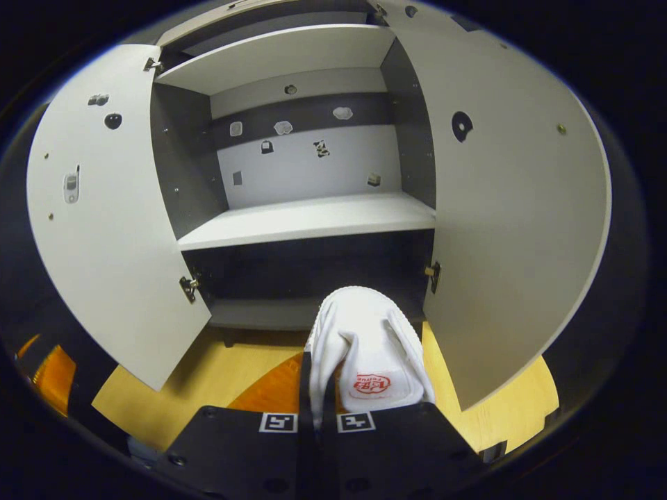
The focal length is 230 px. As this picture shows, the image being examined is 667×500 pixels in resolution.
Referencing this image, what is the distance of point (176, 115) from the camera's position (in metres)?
0.313

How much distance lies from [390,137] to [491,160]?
42.5cm

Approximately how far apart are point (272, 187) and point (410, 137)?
385 millimetres

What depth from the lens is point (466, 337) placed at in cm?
22.6

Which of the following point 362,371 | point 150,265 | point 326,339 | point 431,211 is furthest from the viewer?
point 431,211

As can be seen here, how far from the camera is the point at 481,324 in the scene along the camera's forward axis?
0.197 metres

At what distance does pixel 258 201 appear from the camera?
1.961 feet

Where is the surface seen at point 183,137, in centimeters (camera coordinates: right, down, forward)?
(-33.2, -29.5, 35.8)

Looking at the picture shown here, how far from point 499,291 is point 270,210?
1.605 ft

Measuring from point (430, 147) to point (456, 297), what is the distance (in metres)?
0.273

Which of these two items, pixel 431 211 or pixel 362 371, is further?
pixel 431 211

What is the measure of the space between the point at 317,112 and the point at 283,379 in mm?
618

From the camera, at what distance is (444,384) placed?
0.332 m

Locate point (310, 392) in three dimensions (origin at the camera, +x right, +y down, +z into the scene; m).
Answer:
(-0.009, 0.076, 0.085)

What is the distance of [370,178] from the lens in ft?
1.840

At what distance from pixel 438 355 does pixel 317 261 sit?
1.409ft

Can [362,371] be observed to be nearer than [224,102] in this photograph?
Yes

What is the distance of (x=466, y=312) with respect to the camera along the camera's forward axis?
0.234 metres

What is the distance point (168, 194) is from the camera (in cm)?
33.1

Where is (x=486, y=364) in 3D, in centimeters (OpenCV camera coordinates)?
(17.1, 13.8, 16.8)

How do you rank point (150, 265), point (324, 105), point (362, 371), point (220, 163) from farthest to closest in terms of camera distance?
point (220, 163) > point (324, 105) > point (150, 265) > point (362, 371)

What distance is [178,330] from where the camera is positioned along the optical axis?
310mm

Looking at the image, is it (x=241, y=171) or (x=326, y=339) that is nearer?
(x=326, y=339)
